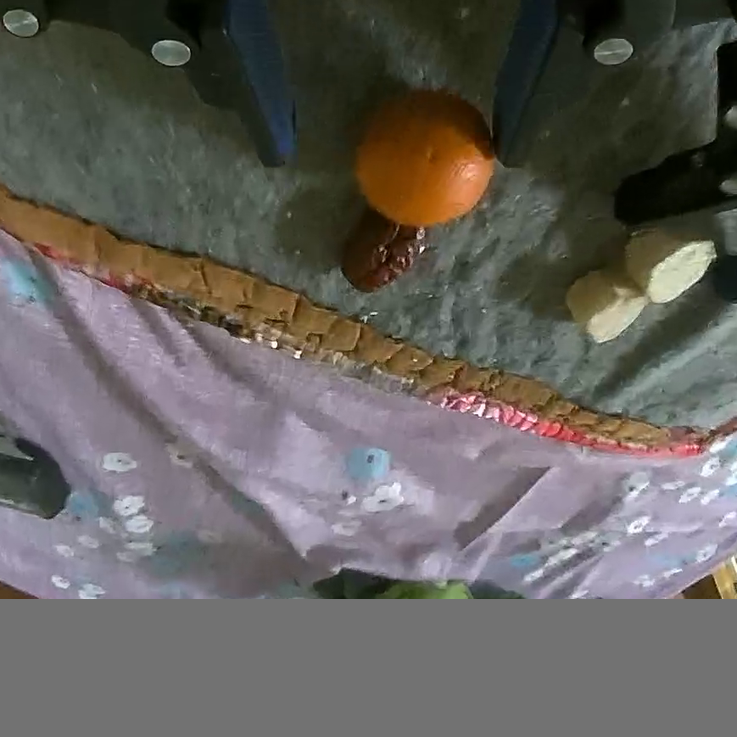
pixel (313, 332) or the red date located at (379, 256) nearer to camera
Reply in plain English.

Should be the red date located at (379, 256).

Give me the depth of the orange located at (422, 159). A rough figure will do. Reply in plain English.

Maybe 4 inches.

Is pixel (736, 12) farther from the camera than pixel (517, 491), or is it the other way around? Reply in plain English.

The more distant is pixel (517, 491).

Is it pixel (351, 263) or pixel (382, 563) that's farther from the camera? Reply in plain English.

Probably pixel (382, 563).

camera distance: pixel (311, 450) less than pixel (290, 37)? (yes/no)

No

